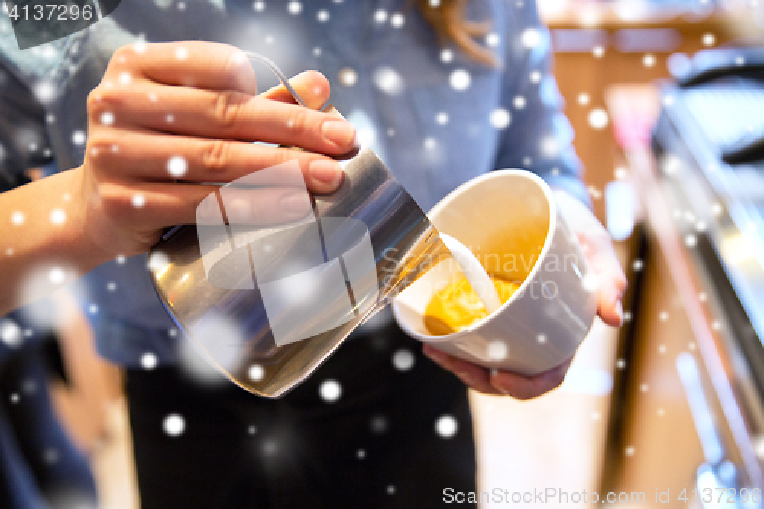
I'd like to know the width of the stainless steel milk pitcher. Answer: 8.5 centimeters
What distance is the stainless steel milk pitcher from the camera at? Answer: 15.9 centimeters
